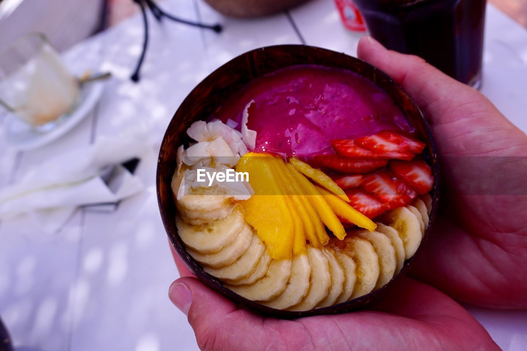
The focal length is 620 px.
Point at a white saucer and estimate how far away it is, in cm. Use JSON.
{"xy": [68, 122], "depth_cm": 48.7}
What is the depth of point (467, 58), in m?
0.39
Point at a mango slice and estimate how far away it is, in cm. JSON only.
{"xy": [267, 207], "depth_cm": 28.4}
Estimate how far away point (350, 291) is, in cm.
27.9
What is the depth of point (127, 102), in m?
0.50
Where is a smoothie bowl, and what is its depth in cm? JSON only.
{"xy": [298, 180], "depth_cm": 29.3}
